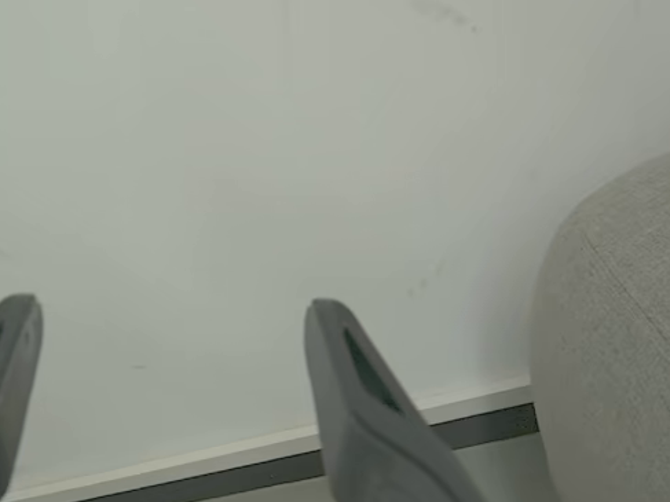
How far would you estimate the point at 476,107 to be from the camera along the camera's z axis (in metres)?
0.568

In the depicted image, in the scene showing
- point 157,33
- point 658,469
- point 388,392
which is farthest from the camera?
point 157,33

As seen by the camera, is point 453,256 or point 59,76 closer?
point 59,76

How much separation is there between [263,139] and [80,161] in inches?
6.24

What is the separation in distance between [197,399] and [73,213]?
243 mm

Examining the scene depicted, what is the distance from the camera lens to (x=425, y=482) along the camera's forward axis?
8.1cm

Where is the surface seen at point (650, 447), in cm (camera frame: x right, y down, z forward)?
(14.0, 9.0, 33.9)

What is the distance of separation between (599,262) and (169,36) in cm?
33.7

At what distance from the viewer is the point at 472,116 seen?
57.1 cm

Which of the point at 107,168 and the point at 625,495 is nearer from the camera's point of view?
the point at 625,495

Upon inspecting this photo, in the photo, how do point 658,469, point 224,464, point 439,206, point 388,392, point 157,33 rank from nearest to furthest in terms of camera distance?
point 388,392 < point 658,469 < point 157,33 < point 439,206 < point 224,464

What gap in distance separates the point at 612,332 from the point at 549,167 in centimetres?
24.3

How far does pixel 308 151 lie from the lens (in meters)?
0.572

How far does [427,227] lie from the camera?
0.617 m

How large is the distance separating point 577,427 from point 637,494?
0.256 feet

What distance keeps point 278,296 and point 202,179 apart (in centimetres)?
13.7

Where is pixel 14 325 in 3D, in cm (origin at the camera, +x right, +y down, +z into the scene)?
(-4.7, 1.1, 9.2)

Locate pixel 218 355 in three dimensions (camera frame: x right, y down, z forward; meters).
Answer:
(-0.119, 0.105, 0.670)

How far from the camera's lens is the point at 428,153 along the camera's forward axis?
1.912 ft

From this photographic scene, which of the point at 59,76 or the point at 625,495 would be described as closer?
the point at 625,495

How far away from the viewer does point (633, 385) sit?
0.359m

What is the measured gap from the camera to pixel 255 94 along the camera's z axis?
1.783 feet

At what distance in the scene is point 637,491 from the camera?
1.132ft
